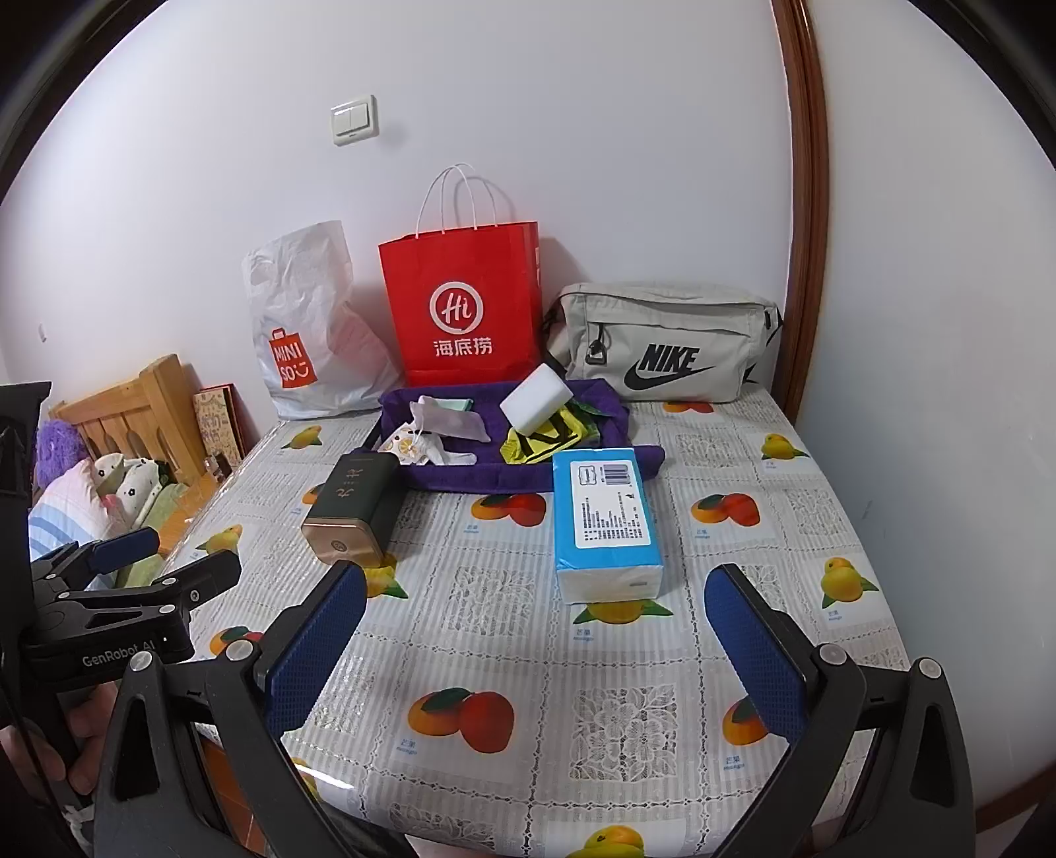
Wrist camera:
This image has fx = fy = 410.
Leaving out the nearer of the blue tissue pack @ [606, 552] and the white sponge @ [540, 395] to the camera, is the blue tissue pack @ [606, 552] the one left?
no

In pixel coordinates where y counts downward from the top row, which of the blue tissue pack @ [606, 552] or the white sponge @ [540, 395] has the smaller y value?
the white sponge

